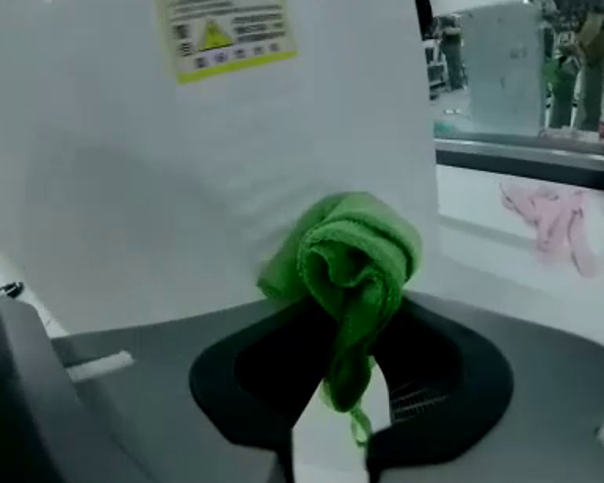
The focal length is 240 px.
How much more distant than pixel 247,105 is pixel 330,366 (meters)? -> Something like 0.021 m.
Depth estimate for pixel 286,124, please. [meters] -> Looks like 0.103 m.
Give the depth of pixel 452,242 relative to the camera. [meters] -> Pixel 452,242 sits about 0.339 m away.
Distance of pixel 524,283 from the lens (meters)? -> Looks like 0.234 m.
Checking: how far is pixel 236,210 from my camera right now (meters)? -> Somewhere near 0.107 m.
